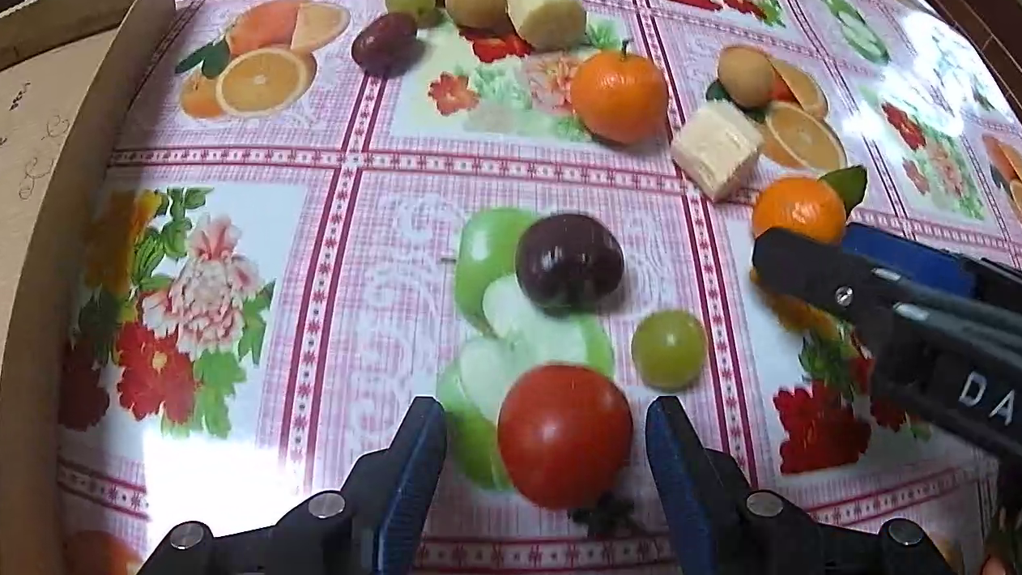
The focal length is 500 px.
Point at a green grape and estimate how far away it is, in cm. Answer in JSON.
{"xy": [670, 346], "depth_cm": 12.7}
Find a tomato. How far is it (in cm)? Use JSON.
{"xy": [562, 422], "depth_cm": 10.4}
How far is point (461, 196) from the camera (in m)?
0.161
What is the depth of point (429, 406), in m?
0.114
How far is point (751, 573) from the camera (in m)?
0.064
